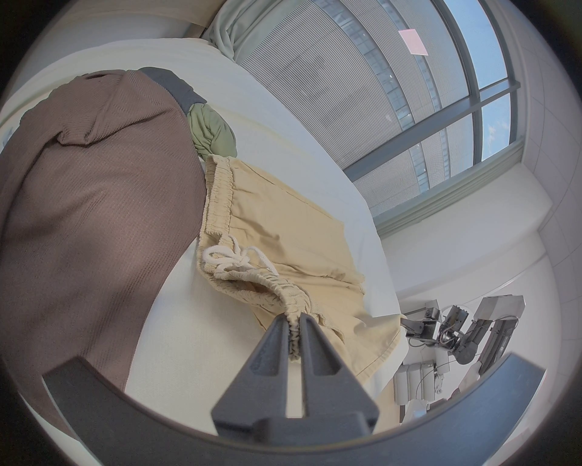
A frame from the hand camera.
> Which of point (153, 272) and point (209, 327) is the camera farther from?
A) point (153, 272)
B) point (209, 327)
B
> Work out whether point (211, 143) or point (250, 273) is the more distant one.
A) point (250, 273)
B) point (211, 143)
B
> Quick check: how far is point (339, 217) from point (149, 186)?
A) 0.57 m
B) 1.22 m
C) 2.62 m
A
> What distance is point (233, 146) from the camera at?
A) 0.51 m
B) 0.25 m
C) 1.05 m
B
> From this vantage point, how far off is point (149, 186)?
A) 0.08 m
B) 0.29 m
C) 0.18 m
D) 0.12 m
D
> how far away is point (339, 217) from the camera in this shot
A) 0.83 m
B) 0.41 m
C) 0.59 m
C
